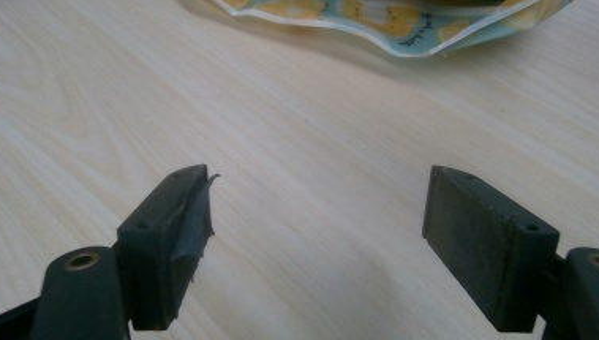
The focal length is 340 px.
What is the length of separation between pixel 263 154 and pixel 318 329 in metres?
0.075

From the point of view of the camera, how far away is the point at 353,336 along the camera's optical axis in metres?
0.122

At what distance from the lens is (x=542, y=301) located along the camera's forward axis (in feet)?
0.221

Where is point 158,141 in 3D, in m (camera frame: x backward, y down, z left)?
(-0.158, -0.013, 0.066)

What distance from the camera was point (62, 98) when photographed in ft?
0.554

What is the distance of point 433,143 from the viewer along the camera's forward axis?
0.160 m

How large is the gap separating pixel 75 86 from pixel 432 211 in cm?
18.0

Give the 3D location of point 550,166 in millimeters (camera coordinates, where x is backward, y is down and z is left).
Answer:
(-155, -1, -110)

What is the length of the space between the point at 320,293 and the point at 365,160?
2.38 inches

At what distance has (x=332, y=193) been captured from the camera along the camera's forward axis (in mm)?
147

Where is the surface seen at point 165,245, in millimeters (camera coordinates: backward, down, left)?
(-63, 14, 25)

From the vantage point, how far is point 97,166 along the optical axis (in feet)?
0.495

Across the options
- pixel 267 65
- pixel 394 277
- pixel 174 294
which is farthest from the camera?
pixel 267 65

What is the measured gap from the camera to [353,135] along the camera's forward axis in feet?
0.528

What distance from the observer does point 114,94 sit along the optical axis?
0.560 feet

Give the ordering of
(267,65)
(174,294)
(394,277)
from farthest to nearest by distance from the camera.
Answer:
(267,65), (394,277), (174,294)

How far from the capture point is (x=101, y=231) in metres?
0.137

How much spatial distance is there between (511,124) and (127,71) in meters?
0.195

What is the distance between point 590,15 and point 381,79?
0.136 meters

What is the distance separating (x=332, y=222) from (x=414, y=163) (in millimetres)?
47

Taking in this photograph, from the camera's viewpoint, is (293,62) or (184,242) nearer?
(184,242)

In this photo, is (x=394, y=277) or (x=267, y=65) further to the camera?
(x=267, y=65)

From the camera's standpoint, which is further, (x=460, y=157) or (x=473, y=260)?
(x=460, y=157)
